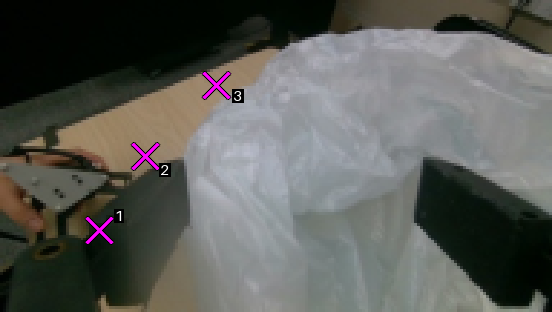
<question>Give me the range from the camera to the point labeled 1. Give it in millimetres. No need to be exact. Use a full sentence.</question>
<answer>From the lens, the point labeled 1 is about 63 mm away.</answer>
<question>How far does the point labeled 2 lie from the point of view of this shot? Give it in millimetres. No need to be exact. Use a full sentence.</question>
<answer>Looking through the camera, the point labeled 2 is about 494 mm away.</answer>
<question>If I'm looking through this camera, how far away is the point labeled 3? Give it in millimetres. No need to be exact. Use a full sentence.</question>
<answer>Looking through the camera, the point labeled 3 is about 629 mm away.</answer>
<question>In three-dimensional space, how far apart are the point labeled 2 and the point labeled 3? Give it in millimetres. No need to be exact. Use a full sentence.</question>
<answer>Between the point labeled 2 and the point labeled 3, the distance is 230 mm.</answer>
